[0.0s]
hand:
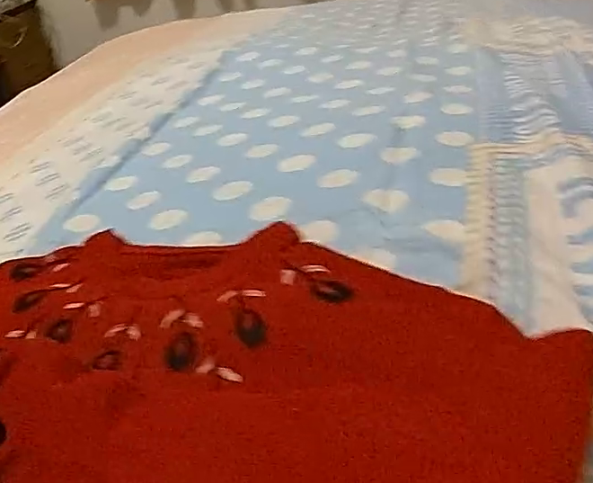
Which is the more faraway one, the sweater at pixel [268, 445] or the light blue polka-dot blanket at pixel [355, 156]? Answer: the light blue polka-dot blanket
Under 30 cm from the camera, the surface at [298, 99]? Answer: no
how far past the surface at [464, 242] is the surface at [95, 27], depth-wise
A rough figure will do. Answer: 195 cm
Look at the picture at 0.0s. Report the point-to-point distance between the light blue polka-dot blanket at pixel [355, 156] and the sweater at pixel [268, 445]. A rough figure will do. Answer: 30 cm
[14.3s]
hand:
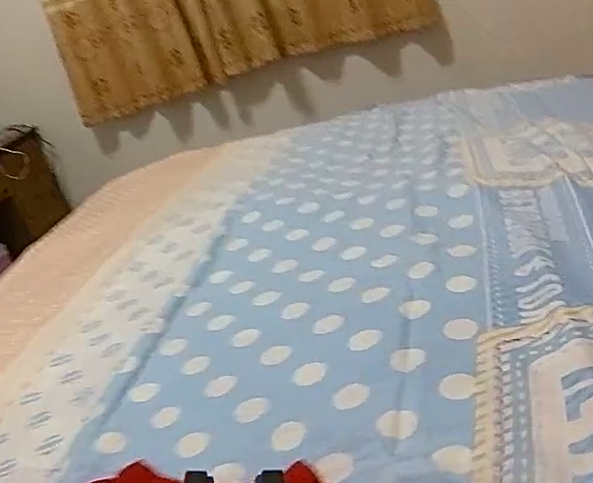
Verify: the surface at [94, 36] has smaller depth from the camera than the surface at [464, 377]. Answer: no
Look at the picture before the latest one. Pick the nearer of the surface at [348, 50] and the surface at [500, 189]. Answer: the surface at [500, 189]
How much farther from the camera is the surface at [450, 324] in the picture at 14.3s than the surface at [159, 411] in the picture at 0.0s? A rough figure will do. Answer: 23 cm
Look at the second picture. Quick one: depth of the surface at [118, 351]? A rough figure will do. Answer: 61 cm
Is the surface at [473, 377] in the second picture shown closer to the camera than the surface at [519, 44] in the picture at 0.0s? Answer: yes
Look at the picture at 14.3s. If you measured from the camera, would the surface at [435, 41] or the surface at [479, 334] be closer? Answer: the surface at [479, 334]
